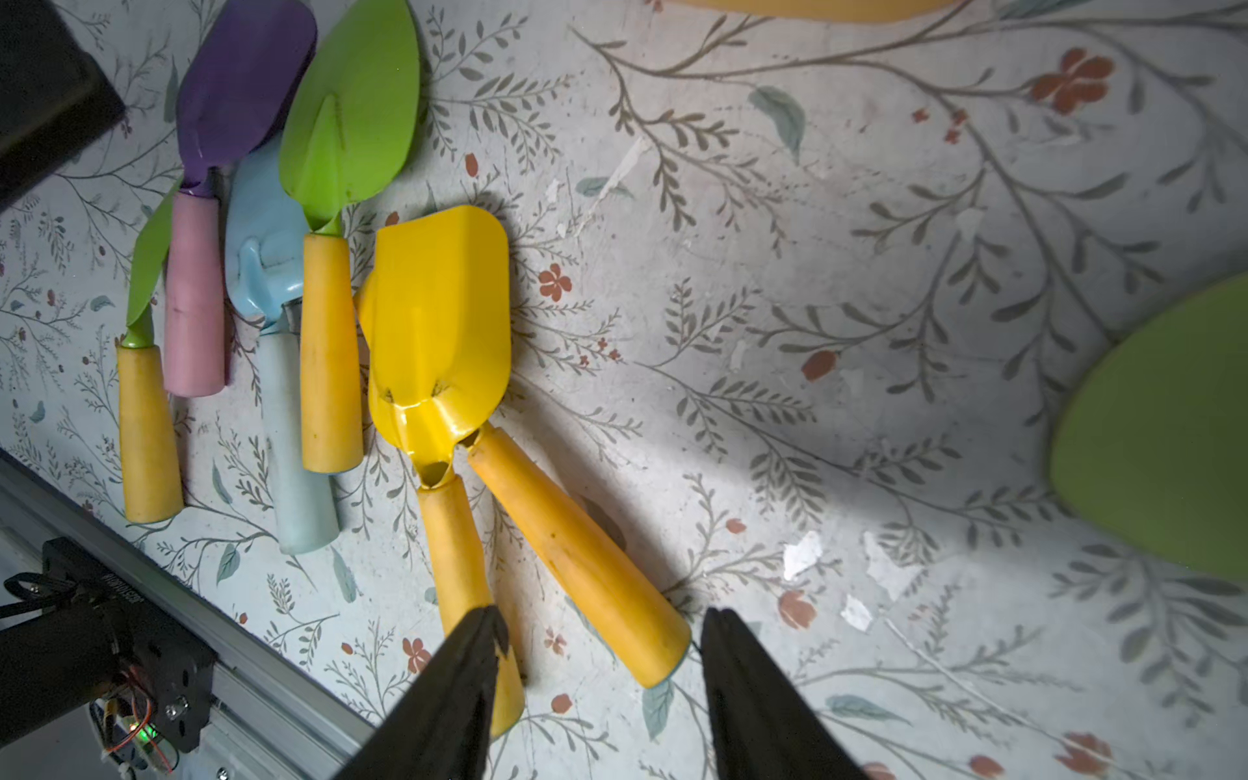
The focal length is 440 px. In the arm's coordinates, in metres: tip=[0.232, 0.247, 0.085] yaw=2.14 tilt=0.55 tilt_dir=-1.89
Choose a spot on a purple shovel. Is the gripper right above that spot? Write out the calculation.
Purple shovel: at (244, 81)
Where the gripper would land: (681, 515)
Error right in the image ≈ -0.215 m
Error up in the image ≈ 0.182 m
Image right, in the arm's axes = (cos(yaw), sin(yaw)) = (cos(2.14), sin(2.14)) = (-0.539, 0.842)
Image up, in the arm's axes = (-sin(yaw), cos(yaw)) = (-0.842, -0.539)
Move = error right × image right + error up × image up = -0.215 × (-0.539, 0.842) + 0.182 × (-0.842, -0.539) = (-0.037, -0.279) m
Goal = tip + move = (0.232, 0.247) + (-0.037, -0.279) = (0.195, -0.032) m
Length of the move = √((-0.037)² + (-0.279)²) = 0.281 m
Lined up (within 0.02 m)? 0.281 ≥ 0.02, so no
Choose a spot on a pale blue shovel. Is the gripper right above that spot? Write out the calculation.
Pale blue shovel: at (260, 229)
Where the gripper would land: (681, 515)
Error right in the image ≈ -0.209 m
Error up in the image ≈ 0.113 m
Image right, in the arm's axes = (cos(yaw), sin(yaw)) = (cos(2.14), sin(2.14)) = (-0.539, 0.842)
Image up, in the arm's axes = (-sin(yaw), cos(yaw)) = (-0.842, -0.539)
Move = error right × image right + error up × image up = -0.209 × (-0.539, 0.842) + 0.113 × (-0.842, -0.539) = (0.018, -0.237) m
Goal = tip + move = (0.232, 0.247) + (0.018, -0.237) = (0.250, 0.010) m
Length of the move = √(0.018² + (-0.237)²) = 0.238 m
Lined up (within 0.02 m)? 0.238 ≥ 0.02, so no
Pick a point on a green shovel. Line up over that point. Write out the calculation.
Green shovel: at (351, 108)
Where the gripper would land: (681, 515)
Error right in the image ≈ -0.137 m
Error up in the image ≈ 0.153 m
Image right, in the arm's axes = (cos(yaw), sin(yaw)) = (cos(2.14), sin(2.14)) = (-0.539, 0.842)
Image up, in the arm's axes = (-sin(yaw), cos(yaw)) = (-0.842, -0.539)
Move = error right × image right + error up × image up = -0.137 × (-0.539, 0.842) + 0.153 × (-0.842, -0.539) = (-0.055, -0.198) m
Goal = tip + move = (0.232, 0.247) + (-0.055, -0.198) = (0.177, 0.049) m
Length of the move = √((-0.055)² + (-0.198)²) = 0.205 m
Lined up before the move (within 0.02 m)? 0.205 ≥ 0.02, so no
